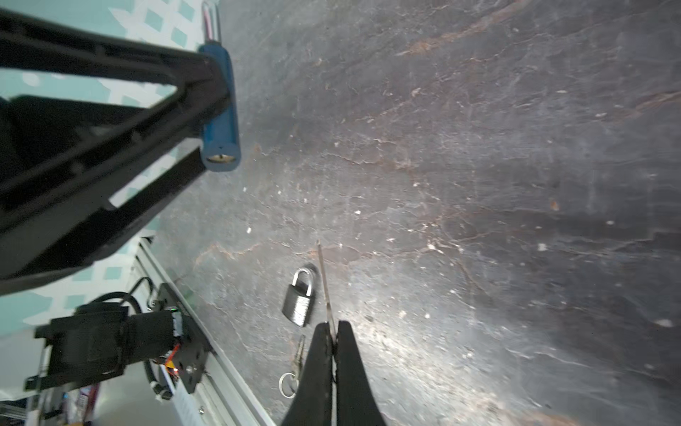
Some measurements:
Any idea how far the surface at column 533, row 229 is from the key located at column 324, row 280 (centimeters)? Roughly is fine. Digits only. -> 17
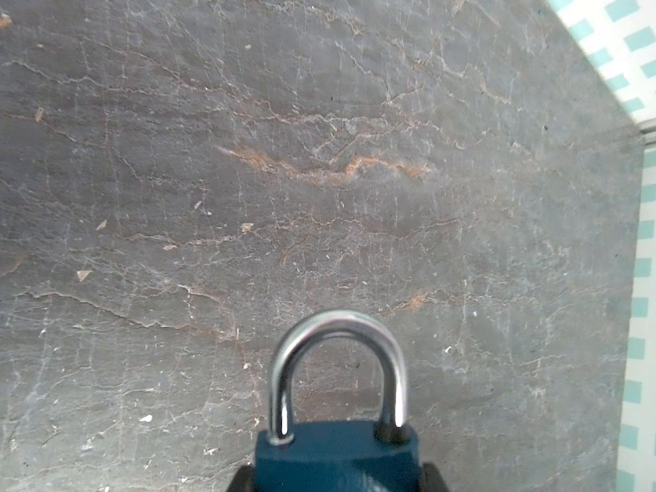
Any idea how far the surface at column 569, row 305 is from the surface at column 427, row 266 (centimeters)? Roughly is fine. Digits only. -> 24
